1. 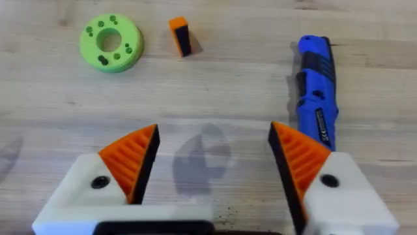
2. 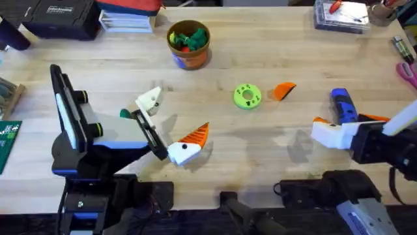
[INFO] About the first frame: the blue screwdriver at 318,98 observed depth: 32.5 cm
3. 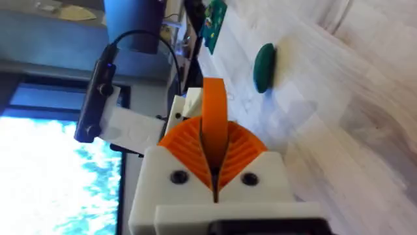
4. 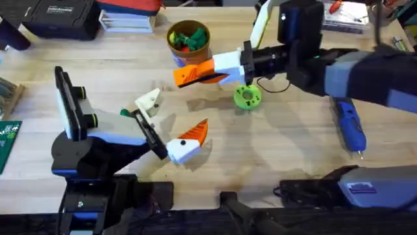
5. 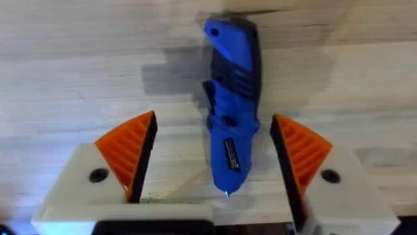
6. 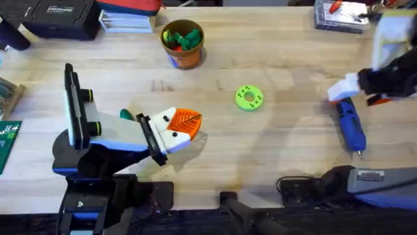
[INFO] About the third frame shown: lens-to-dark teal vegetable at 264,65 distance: 43.9 cm
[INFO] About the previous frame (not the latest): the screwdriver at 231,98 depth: 22.0 cm
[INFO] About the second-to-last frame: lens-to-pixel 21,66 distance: 23.3 cm
